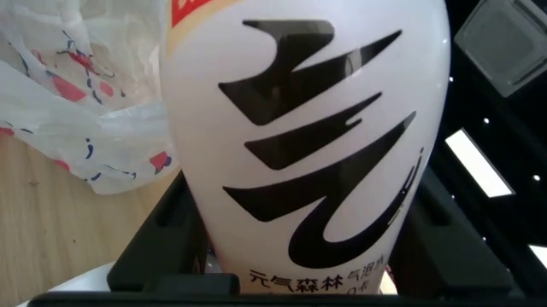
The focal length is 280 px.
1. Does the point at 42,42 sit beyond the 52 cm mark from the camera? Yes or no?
no
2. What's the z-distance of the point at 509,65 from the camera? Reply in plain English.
231.0 cm from the camera.
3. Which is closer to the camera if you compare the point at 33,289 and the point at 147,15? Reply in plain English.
The point at 33,289 is in front.
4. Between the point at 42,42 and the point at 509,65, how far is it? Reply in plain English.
It's about 304.7 cm.
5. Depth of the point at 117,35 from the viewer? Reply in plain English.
32.0 cm.
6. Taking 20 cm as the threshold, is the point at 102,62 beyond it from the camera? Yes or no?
yes
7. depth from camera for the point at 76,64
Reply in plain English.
That's 26.6 cm.
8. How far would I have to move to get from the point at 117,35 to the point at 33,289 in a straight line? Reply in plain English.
I get 28.1 cm.
